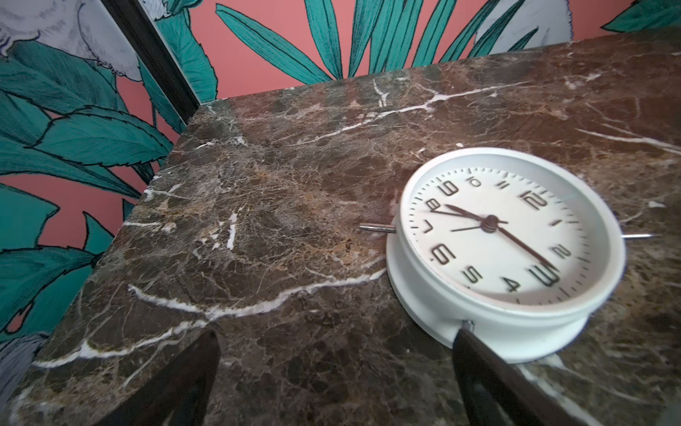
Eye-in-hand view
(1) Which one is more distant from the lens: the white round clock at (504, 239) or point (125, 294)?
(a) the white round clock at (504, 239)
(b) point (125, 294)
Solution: (b)
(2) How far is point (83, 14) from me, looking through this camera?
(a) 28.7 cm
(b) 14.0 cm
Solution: (a)
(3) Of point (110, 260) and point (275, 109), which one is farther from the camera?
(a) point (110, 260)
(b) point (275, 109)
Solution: (b)
